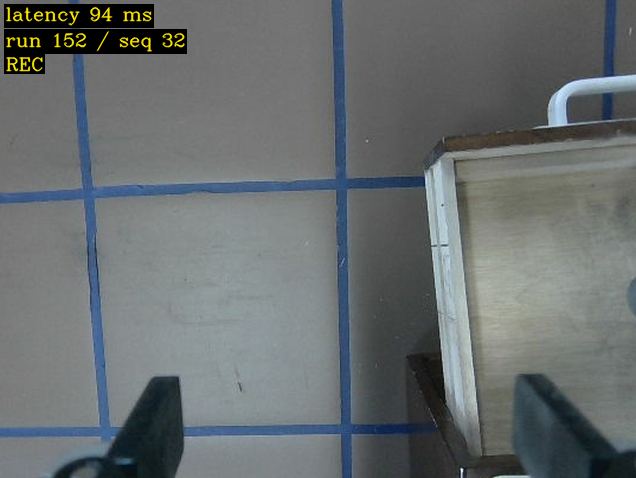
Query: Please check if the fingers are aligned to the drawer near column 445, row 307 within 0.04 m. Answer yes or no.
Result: No
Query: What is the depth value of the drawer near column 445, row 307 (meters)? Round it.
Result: 0.38 m
